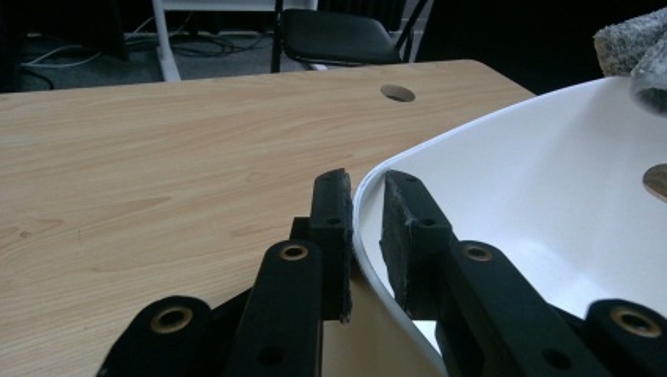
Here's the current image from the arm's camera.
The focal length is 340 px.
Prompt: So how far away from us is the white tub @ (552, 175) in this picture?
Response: 24.6 cm

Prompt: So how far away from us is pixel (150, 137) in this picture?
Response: 32.6 cm

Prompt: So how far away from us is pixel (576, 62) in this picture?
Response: 99.0 cm

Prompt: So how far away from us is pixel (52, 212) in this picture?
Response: 24.7 cm

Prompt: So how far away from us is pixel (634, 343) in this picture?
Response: 5.3 cm

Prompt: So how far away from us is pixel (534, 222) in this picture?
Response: 26.0 cm

